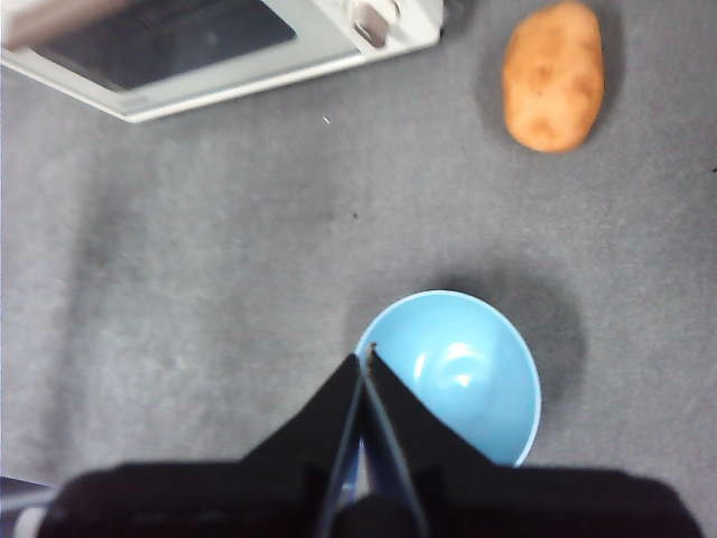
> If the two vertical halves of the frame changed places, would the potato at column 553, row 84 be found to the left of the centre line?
yes
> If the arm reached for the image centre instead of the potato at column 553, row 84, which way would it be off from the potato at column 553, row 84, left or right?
left
